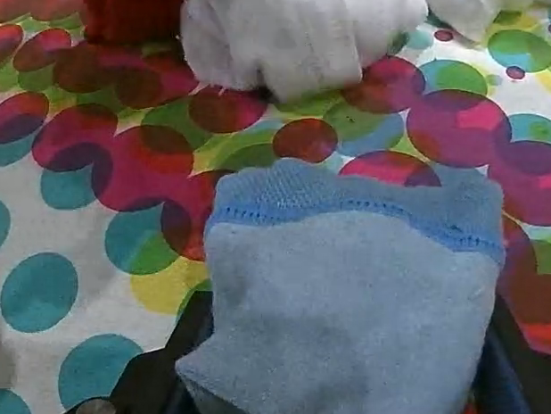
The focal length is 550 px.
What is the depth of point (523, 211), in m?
0.145
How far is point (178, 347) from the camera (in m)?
0.091
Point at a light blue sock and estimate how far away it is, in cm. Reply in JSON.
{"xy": [336, 364], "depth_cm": 8.5}
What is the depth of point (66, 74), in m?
0.183
